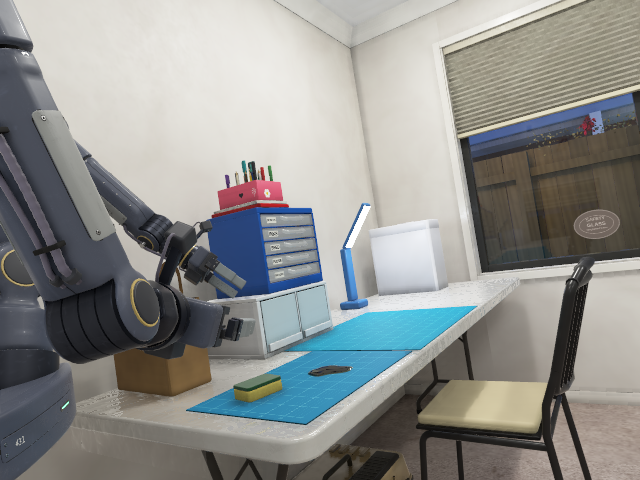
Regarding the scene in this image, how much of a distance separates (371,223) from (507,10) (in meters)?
1.501

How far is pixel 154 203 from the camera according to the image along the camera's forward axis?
5.192ft

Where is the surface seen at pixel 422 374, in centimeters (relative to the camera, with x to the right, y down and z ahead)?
(69.3, 91.0, 296.5)

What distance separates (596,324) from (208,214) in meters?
2.138

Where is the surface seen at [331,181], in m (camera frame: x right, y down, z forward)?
(0.069, -0.353, 2.644)

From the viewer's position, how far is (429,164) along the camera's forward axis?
2.859 m

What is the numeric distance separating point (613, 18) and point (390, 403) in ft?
8.283

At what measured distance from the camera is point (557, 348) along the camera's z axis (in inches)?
47.66

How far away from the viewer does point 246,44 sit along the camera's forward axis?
2157mm

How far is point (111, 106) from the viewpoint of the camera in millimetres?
1496

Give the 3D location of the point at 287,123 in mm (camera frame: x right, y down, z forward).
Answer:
(-174, -625, 2350)

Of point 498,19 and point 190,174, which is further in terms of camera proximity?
point 498,19

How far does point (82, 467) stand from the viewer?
4.111 ft

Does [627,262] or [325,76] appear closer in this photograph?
[627,262]

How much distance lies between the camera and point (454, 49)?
2.736 m

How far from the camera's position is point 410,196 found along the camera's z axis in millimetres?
2942

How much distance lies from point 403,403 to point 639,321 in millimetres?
1413

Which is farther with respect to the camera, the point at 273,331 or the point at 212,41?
the point at 212,41

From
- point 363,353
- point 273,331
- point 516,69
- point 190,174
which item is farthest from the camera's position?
point 516,69

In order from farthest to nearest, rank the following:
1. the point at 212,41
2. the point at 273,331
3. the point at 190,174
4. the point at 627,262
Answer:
the point at 627,262 > the point at 212,41 > the point at 190,174 > the point at 273,331

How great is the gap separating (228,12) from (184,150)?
81.0 cm

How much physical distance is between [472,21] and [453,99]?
0.460m

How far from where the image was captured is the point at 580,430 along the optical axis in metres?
2.139
